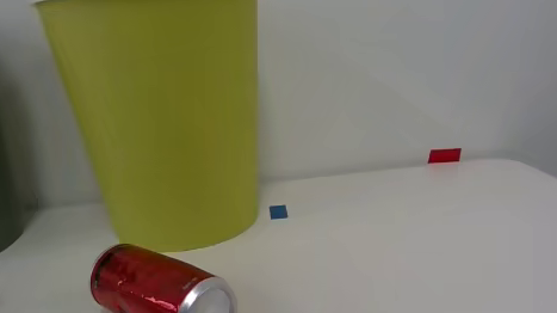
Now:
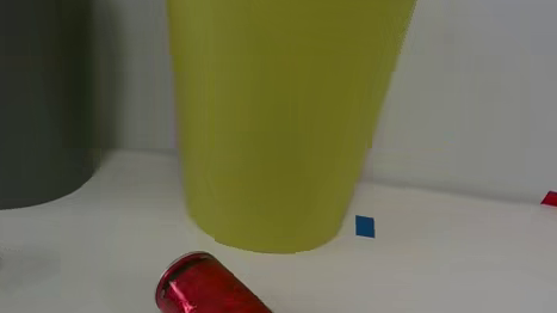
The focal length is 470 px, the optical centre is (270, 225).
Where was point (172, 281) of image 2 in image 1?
[101, 271]
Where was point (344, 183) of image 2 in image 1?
[243, 171]
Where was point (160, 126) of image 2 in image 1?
[78, 178]
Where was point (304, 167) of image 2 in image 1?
[202, 160]
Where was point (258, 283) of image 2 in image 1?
hidden
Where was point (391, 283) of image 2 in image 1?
[306, 243]
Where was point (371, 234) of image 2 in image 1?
[284, 216]
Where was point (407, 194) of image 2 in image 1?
[312, 182]
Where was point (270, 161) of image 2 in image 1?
[170, 161]
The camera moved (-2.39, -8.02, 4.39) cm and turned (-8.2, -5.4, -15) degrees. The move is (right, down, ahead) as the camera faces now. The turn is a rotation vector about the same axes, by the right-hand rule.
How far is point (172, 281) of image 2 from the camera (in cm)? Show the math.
In image 1: (101, 271)
Lens distortion: small
Without the rotation = (101, 271) rotated by (8.2, 5.4, 15) degrees = (151, 166)
Shift in y = 166 - 281 = -115 px
Pixels from centre = 166 - 225 = -59 px
Depth = (focal length * move down - pixels from centre * move ahead) / shift = (470 * (-8.02) - (-59) * 4.39) / (-115) = (-3769.4 - (-259.01)) / (-115) = -3510.39 / (-115) = 30.5 cm
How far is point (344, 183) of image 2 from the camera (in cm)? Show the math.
In image 1: (243, 171)
Lens distortion: small
Without the rotation = (243, 171) rotated by (8.2, 5.4, 15) degrees = (311, 102)
Shift in y = 102 - 183 = -81 px
Pixels from centre = 102 - 225 = -123 px
Depth = (focal length * move down - pixels from centre * move ahead) / shift = (470 * (-8.02) - (-123) * 4.39) / (-81) = (-3769.4 - (-539.97)) / (-81) = -3229.43 / (-81) = 39.9 cm
